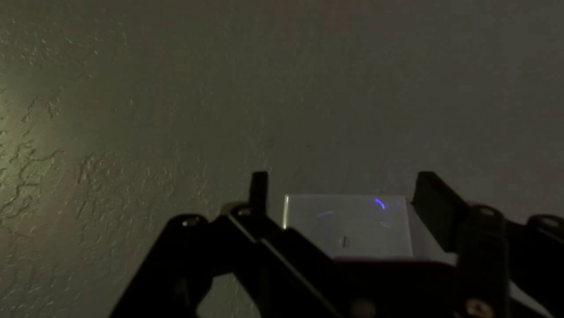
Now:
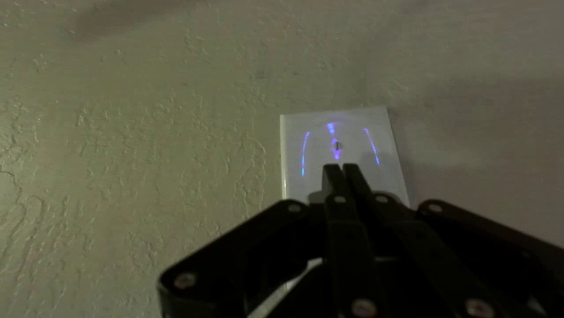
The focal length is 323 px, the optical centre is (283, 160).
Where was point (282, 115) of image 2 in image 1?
[287, 196]
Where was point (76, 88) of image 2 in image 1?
[85, 140]
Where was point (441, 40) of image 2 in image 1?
[474, 120]
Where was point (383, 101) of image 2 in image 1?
[401, 189]
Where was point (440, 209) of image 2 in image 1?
on the gripper
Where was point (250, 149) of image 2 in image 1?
hidden
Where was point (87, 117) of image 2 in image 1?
[89, 174]
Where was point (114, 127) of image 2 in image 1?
[115, 188]
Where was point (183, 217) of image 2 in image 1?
hidden
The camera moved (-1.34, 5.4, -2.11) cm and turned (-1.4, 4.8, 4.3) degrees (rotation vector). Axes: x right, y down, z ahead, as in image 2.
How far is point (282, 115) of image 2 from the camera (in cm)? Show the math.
Match in image 1: (287, 196)
Lens distortion: small
Corrected for the turn = (287, 196) rotated by (1.4, -4.8, -4.3) degrees = (262, 189)
Parallax in y = 189 - 115 = 74 px
Pixels from centre = 189 - 160 = 29 px
Depth = (focal length * move down - pixels from centre * move ahead) / parallax = (323 * 5.4 - 29 * (-2.11)) / 74 = (1744.2 - (-61.19)) / 74 = 1805.39 / 74 = 24.4 cm
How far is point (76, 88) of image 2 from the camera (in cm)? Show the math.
Match in image 1: (85, 140)
Lens distortion: small
Corrected for the turn = (85, 140) rotated by (1.4, -4.8, -4.3) degrees = (44, 148)
Parallax in y = 148 - 88 = 60 px
Pixels from centre = 148 - 160 = -12 px
Depth = (focal length * move down - pixels from centre * move ahead) / parallax = (323 * 5.4 - (-12) * (-2.11)) / 60 = (1744.2 - 25.32) / 60 = 1718.88 / 60 = 28.6 cm
